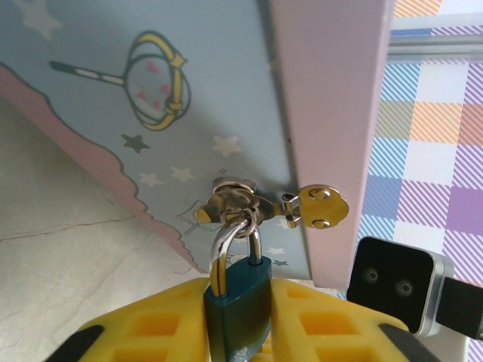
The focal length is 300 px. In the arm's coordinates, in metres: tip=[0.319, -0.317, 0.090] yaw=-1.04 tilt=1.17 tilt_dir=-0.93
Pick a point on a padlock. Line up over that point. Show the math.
Padlock: pixel (241, 291)
Spot straight below the gripper: (79, 247)
Error right in the image ≈ -0.009 m (measured in the arm's xy plane; from this camera angle, the point appears right of the landing spot)
Error up in the image ≈ 0.010 m (measured in the arm's xy plane; from this camera angle, the point appears below the landing spot)
Image right, in the arm's axes = (cos(yaw), sin(yaw)) = (cos(-1.04), sin(-1.04)) = (0.506, -0.862)
Image up, in the arm's axes = (-sin(yaw), cos(yaw)) = (0.862, 0.506)
Move = error right × image right + error up × image up = -0.009 × (0.506, -0.862) + 0.010 × (0.862, 0.506) = (0.004, 0.013) m
New position = tip + move = (0.319, -0.317) + (0.004, 0.013) = (0.323, -0.304) m
Length of the move = √(0.004² + 0.013²) = 0.014 m
Lined up to begin with (within 0.02 m)? 0.014 < 0.02, so yes
